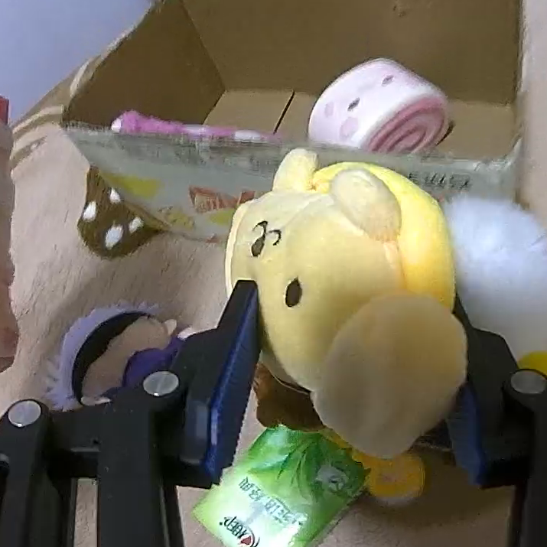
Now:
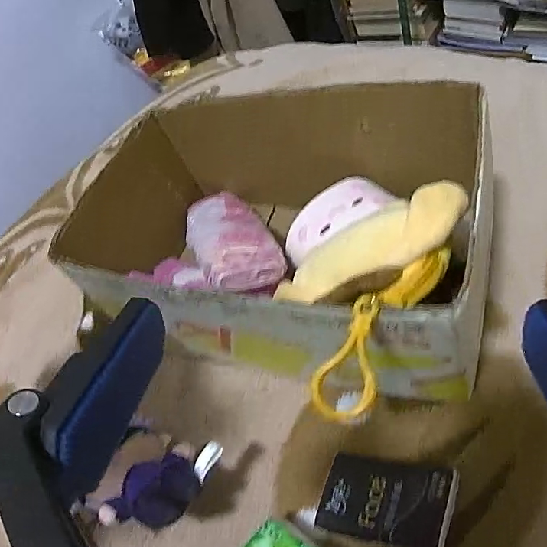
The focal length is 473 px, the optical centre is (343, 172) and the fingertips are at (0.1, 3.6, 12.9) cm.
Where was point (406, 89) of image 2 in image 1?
out of view
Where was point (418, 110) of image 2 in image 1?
out of view
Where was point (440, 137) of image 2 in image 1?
[477, 20]
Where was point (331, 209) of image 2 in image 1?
[360, 86]
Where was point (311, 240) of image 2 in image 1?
[339, 115]
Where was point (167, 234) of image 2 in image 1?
[184, 108]
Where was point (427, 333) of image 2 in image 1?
[474, 186]
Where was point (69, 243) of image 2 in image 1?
[81, 110]
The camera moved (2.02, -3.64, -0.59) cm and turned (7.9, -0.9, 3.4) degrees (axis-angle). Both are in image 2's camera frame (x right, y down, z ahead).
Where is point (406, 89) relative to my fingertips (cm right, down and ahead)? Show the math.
Match in image 1: out of view, so can't triangulate
Estimated depth ≈ 26.9 cm
Right of the camera = (x - centre x) × depth / focal length = (406 - 343) × 26.9 / 473 = 3.6 cm
Down from the camera = (y - centre y) × depth / focal length = (89 - 172) × 26.9 / 473 = -4.7 cm
Offset = (right, down, depth) - fingertips = (3.6, -4.7, 26.9) - (0.1, 3.6, 12.9) = (3.5, -8.3, 14.0) cm
If I closed now, would that point be between the fingertips? no
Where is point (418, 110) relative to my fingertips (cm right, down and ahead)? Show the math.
Match in image 1: out of view, so can't triangulate
Estimated depth ≈ 27.6 cm
Right of the camera = (x - centre x) × depth / focal length = (418 - 343) × 27.6 / 473 = 4.4 cm
Down from the camera = (y - centre y) × depth / focal length = (110 - 172) × 27.6 / 473 = -3.6 cm
Offset = (right, down, depth) - fingertips = (4.4, -3.6, 27.6) - (0.1, 3.6, 12.9) = (4.3, -7.2, 14.7) cm
If I closed now, would that point be between the fingertips? no
